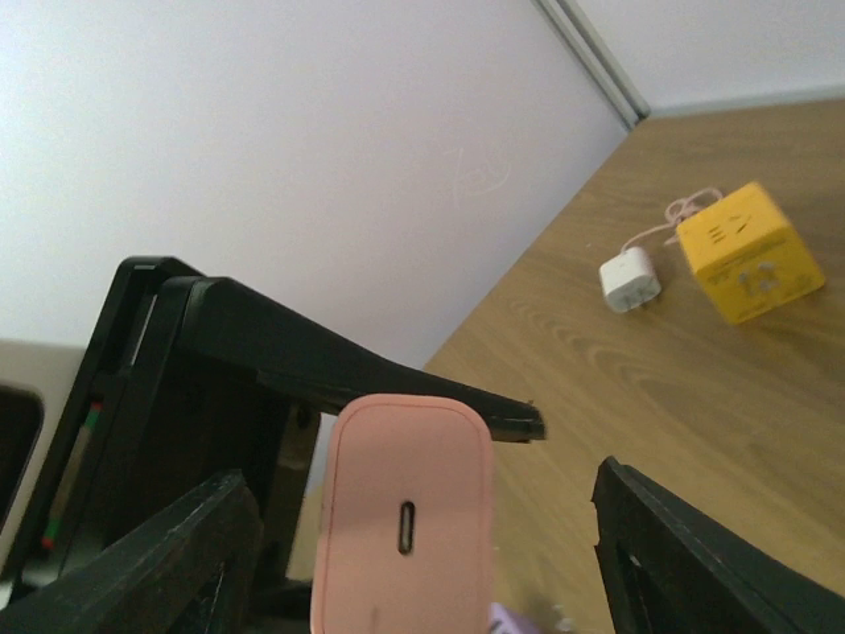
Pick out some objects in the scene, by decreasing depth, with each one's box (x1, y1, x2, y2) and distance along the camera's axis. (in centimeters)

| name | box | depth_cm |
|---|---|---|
| white power adapter | [599, 247, 661, 313] | 42.9 |
| yellow cube box | [677, 182, 825, 324] | 32.2 |
| pink rounded box | [312, 395, 492, 634] | 8.1 |

